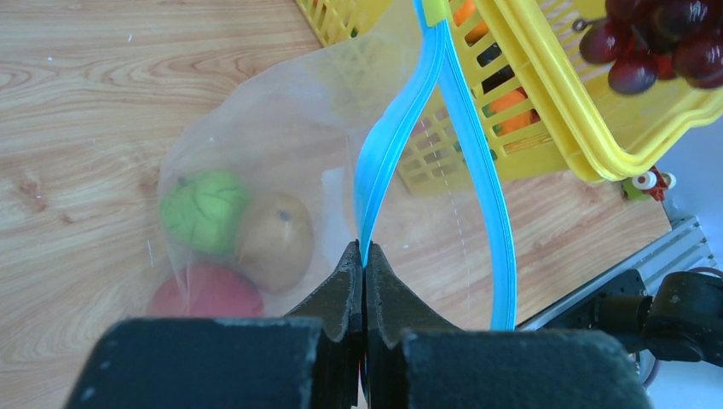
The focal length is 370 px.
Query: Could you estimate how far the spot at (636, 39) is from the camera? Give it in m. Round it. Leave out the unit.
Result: 0.19
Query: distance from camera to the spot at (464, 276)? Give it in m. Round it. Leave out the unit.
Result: 0.43
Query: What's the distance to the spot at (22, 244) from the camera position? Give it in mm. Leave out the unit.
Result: 278
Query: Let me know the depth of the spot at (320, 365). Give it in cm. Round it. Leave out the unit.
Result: 4
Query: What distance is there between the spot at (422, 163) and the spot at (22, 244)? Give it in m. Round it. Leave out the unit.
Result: 0.34
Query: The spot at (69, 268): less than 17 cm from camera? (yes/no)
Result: No
